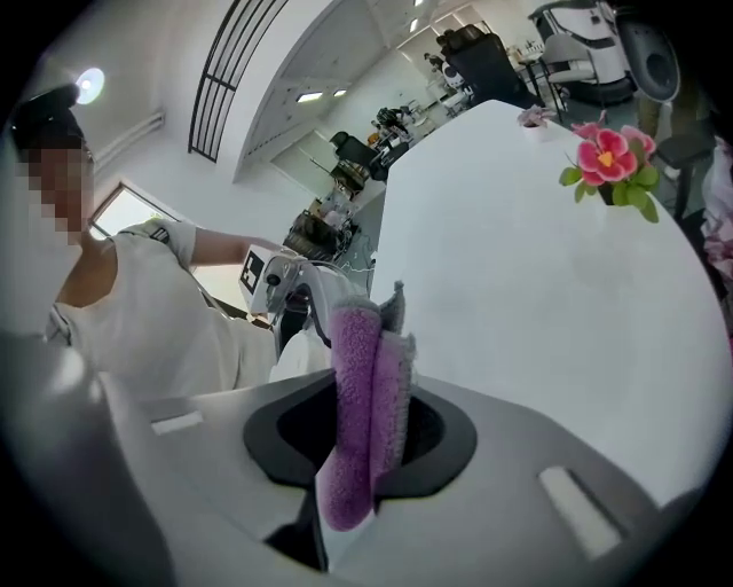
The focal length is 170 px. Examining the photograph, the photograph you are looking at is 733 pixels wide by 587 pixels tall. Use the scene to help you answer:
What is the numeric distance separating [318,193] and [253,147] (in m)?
2.120

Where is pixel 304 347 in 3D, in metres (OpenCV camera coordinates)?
(-0.051, 0.052, 0.137)

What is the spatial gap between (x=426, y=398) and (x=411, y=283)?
0.987 feet

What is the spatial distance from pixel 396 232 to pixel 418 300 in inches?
9.73

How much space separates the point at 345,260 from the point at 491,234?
247.5 cm

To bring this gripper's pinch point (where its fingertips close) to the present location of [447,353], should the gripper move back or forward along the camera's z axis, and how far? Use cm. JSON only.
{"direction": "forward", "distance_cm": 12.9}

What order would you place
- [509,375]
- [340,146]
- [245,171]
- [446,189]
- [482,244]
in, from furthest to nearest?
[245,171]
[340,146]
[446,189]
[482,244]
[509,375]

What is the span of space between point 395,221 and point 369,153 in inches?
80.45

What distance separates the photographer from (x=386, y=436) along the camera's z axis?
0.067m

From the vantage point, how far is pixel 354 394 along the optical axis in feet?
0.245

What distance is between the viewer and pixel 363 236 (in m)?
2.611

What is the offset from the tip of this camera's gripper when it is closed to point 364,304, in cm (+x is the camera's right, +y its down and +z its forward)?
(0.7, -4.4, -2.0)

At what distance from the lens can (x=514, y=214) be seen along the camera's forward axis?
0.234m

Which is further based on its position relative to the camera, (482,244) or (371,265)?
(371,265)

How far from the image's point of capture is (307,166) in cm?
404.9

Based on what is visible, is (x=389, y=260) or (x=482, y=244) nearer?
(x=482, y=244)

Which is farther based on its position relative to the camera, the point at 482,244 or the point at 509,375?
the point at 482,244

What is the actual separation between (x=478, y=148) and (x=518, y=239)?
0.361 m

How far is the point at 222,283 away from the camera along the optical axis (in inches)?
106.76

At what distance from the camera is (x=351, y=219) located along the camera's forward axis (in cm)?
307.9

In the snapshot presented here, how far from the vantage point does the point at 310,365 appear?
0.406ft

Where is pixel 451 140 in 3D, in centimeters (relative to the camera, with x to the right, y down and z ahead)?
(31.8, -53.1, 48.2)

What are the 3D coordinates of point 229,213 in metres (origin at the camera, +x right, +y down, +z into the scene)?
(-2.812, -1.500, 2.923)

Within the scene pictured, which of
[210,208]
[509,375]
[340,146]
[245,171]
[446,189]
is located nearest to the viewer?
[509,375]

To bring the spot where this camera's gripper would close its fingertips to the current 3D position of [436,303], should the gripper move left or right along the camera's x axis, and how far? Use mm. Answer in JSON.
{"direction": "right", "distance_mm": 134}

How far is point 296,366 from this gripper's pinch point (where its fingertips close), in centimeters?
5.6

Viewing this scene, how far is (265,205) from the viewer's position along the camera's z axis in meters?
3.314
